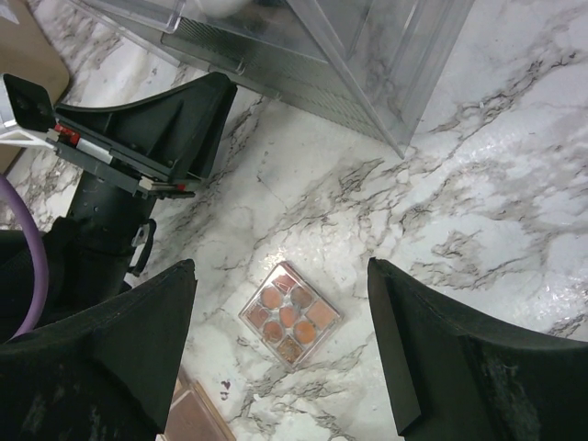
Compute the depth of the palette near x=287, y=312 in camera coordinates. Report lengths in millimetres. 311 mm, roughly.
